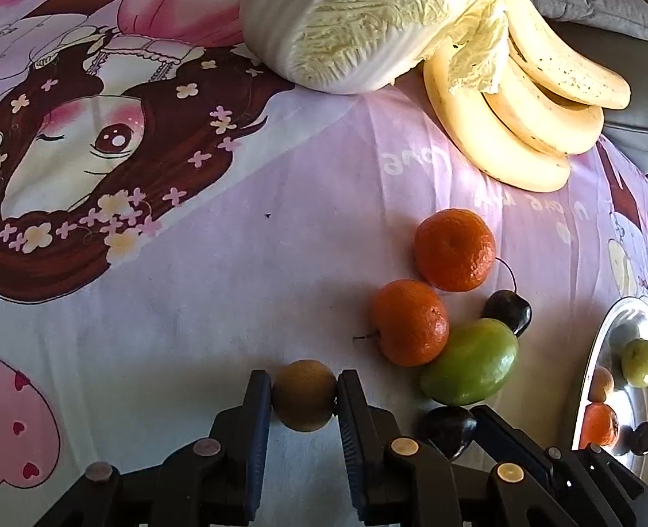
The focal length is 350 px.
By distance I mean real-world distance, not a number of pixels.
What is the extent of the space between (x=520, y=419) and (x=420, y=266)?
0.105 metres

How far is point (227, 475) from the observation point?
0.068 metres

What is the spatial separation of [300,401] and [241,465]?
0.045 m

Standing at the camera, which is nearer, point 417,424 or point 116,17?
point 417,424

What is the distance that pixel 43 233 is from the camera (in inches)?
4.94

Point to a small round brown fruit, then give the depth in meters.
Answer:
[305,405], 0.114 meters

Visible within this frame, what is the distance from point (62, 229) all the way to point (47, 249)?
0.040ft

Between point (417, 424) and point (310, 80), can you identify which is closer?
point (417, 424)

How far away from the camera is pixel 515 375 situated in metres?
0.169

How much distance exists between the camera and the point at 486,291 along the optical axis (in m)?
0.181

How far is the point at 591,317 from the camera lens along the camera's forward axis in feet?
0.665

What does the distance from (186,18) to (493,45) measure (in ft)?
0.681

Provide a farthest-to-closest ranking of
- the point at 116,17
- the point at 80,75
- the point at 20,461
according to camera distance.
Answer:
the point at 116,17 → the point at 80,75 → the point at 20,461

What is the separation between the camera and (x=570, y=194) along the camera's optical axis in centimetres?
25.2

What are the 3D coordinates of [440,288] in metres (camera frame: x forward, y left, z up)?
(0.163, -0.056, -0.011)

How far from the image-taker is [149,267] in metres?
0.135

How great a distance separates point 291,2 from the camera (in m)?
0.133

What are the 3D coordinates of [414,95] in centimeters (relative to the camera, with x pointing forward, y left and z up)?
(22.2, -6.5, 11.8)
